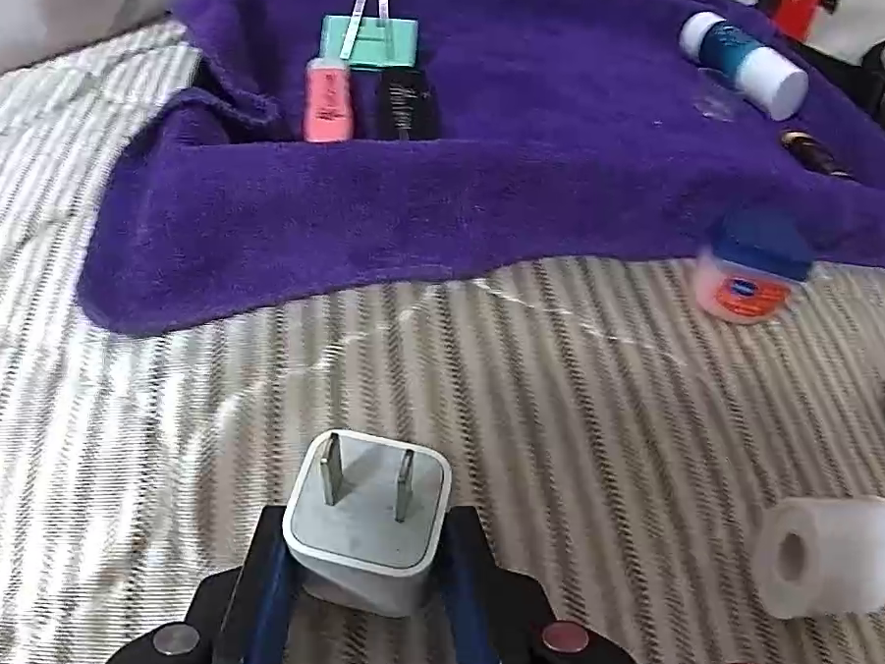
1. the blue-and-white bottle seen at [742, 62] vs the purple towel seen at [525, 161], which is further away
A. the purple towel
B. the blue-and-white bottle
B. the blue-and-white bottle
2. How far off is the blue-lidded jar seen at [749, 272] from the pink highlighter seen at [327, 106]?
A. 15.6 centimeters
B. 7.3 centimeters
A. 15.6 centimeters
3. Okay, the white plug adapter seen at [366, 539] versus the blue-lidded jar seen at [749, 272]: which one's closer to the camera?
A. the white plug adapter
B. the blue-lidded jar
A. the white plug adapter
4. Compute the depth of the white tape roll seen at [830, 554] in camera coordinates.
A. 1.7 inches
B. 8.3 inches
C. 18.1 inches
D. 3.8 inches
D. 3.8 inches
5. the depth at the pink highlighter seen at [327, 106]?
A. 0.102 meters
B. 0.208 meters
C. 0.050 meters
B. 0.208 meters
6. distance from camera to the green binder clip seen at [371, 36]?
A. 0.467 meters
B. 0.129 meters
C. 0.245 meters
C. 0.245 meters
